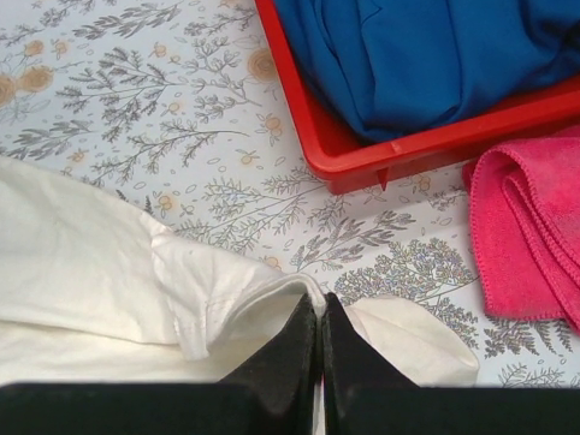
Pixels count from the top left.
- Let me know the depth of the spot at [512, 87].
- 36.7 cm.
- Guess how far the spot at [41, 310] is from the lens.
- 35.4 cm.
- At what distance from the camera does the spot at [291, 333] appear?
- 10.6 cm.
